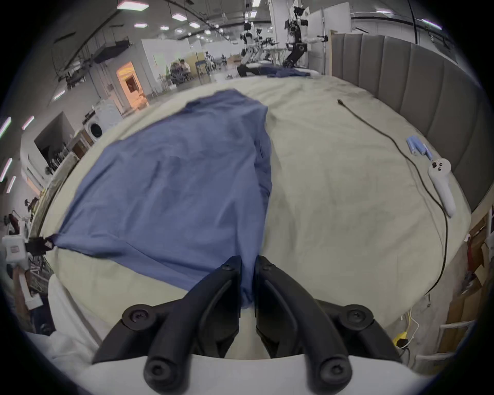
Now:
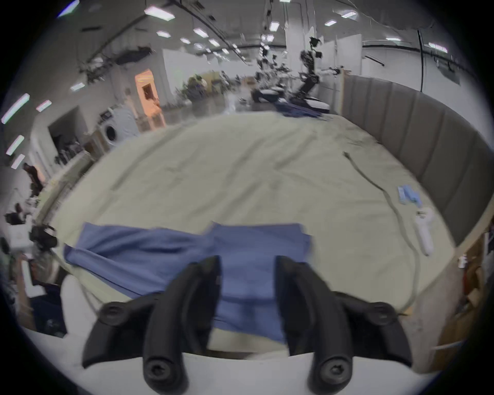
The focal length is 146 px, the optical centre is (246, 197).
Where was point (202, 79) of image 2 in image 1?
[185, 63]
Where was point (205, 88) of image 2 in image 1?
[190, 71]
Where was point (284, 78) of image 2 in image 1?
[271, 50]
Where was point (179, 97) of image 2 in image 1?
[163, 83]
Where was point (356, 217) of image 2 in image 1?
[364, 162]
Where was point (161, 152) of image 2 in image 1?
[135, 130]
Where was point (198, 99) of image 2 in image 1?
[183, 82]
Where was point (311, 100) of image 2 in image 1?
[300, 68]
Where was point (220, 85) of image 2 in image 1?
[205, 65]
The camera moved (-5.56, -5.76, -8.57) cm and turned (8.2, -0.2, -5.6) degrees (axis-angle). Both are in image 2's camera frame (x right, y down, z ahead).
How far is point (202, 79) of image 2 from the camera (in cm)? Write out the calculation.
Match in image 1: (185, 63)
Lens distortion: too large to triangulate
Depth by eye ≈ 498.8 cm
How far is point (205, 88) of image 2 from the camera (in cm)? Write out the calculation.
Match in image 1: (190, 71)
Lens distortion: too large to triangulate
Depth by eye ≈ 531.8 cm
